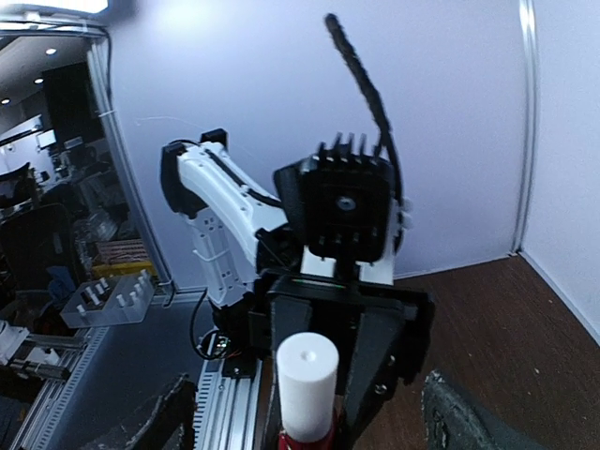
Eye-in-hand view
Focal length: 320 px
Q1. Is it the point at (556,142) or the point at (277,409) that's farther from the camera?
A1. The point at (556,142)

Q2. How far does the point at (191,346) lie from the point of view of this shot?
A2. Roughly 659 millimeters

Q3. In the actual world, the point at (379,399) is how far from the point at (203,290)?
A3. Roughly 761 millimeters

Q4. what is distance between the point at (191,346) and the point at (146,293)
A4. Roughly 252 millimeters

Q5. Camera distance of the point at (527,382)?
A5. Roughly 425 millimeters

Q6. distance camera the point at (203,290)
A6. Roughly 835 millimeters

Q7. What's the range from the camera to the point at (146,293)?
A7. Roughly 807 millimeters

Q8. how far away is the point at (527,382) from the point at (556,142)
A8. Roughly 539 millimeters

